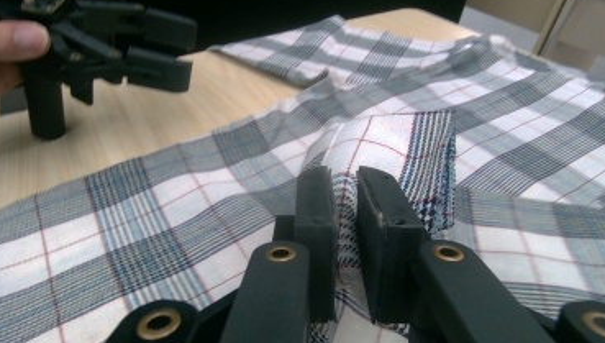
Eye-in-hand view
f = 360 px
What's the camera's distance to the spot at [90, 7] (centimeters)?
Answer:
26.3 cm
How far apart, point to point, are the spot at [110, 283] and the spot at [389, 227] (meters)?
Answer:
0.183 m
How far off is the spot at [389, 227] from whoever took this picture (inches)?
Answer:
2.9 in
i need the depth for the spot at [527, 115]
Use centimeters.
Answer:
33.3 cm
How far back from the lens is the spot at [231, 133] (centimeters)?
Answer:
29.5 cm
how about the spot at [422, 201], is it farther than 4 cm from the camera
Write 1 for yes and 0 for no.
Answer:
1
